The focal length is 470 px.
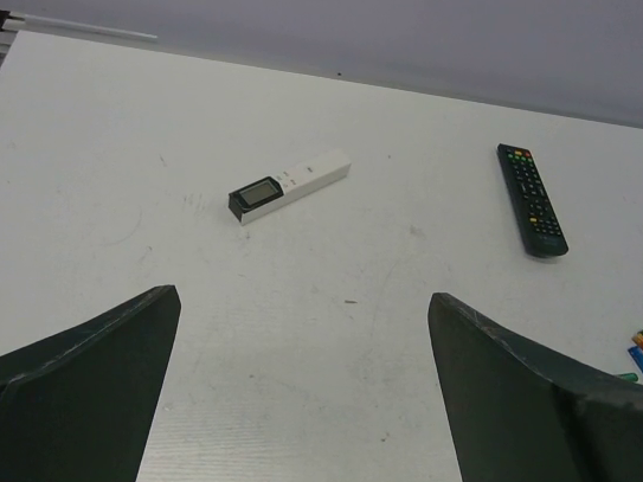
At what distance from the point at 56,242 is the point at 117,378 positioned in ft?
1.230

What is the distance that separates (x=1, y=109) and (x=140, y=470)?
0.406 metres

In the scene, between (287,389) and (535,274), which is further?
(535,274)

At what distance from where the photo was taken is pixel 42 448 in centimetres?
7.9

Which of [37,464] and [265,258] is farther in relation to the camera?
[265,258]

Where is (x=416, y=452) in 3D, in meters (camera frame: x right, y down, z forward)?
(0.081, 0.182, 0.396)

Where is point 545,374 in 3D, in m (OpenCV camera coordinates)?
(0.039, 0.024, 0.081)

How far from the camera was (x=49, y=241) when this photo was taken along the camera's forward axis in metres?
0.424

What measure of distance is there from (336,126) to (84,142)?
0.979 feet

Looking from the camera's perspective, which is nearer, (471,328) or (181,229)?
(471,328)

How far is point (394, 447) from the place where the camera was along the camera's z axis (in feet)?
1.296

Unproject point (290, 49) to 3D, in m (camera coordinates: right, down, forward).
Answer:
(-0.045, -0.279, 0.678)

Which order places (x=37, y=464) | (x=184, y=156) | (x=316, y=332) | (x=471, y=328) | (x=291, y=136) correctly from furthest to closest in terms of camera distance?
(x=291, y=136), (x=184, y=156), (x=316, y=332), (x=471, y=328), (x=37, y=464)

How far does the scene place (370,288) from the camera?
479mm

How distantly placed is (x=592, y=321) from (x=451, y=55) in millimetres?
425

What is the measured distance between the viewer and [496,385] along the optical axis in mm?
93

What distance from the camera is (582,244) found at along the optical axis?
0.591 meters

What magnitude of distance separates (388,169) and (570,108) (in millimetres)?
424

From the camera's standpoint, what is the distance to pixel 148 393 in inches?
4.98

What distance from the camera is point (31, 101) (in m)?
0.510

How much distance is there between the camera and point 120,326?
0.109 metres

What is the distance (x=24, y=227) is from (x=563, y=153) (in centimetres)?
69.8

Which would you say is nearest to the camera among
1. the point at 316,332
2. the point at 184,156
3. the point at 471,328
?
the point at 471,328
